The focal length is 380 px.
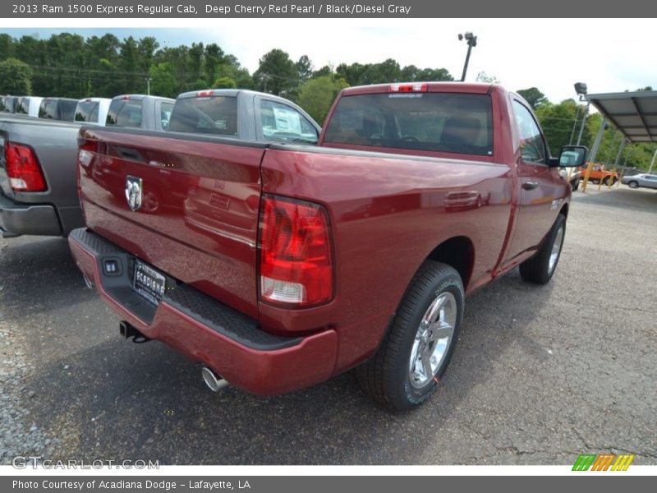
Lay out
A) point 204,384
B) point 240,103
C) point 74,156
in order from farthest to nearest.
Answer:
1. point 240,103
2. point 74,156
3. point 204,384

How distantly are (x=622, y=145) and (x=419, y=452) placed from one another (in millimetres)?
37492

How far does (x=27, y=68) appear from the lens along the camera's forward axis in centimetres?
6150

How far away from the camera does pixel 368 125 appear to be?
341cm

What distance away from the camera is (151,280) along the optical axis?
201 cm

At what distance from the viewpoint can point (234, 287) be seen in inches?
61.8

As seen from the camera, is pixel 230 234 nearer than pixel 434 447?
Yes

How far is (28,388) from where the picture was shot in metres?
2.29

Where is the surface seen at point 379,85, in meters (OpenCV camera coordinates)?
(0.48, -1.50, 3.57)

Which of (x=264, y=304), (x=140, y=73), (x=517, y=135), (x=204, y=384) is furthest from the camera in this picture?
(x=140, y=73)

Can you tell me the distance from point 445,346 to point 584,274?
381cm

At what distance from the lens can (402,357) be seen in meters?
1.96

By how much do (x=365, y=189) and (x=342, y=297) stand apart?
44cm

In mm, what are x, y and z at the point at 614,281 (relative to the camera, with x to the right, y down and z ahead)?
(3659, 446, 4922)

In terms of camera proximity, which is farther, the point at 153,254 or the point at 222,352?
the point at 153,254

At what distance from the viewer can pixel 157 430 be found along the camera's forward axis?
2021 millimetres

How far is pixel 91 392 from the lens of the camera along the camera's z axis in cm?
228

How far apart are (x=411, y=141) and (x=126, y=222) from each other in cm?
218

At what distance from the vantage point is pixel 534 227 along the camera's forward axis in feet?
11.2

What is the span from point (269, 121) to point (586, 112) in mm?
19414

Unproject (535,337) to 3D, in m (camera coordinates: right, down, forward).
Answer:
(1.77, 0.78, 3.29)

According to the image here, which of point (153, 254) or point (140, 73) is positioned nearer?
point (153, 254)

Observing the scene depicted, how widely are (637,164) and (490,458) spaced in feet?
256
